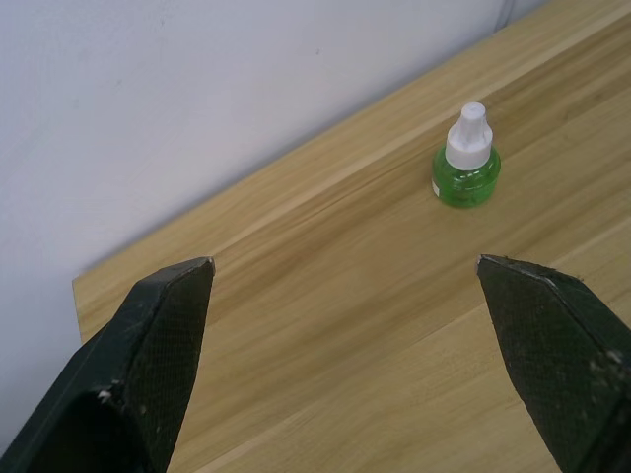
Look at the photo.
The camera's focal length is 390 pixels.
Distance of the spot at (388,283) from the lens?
Close to 27.9 centimeters.
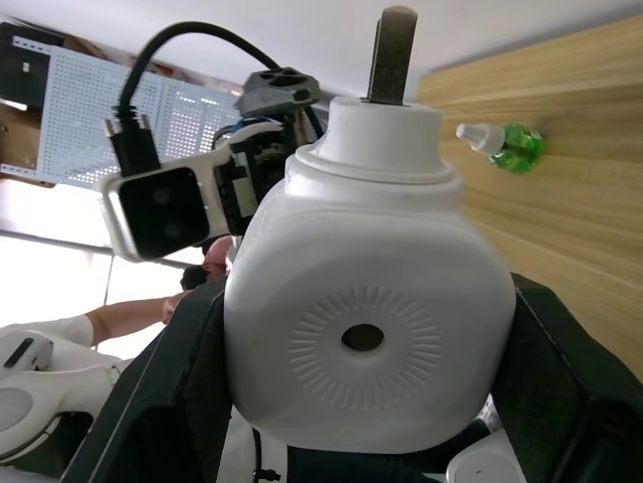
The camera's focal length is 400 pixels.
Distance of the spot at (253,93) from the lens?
Close to 20.3 centimeters.
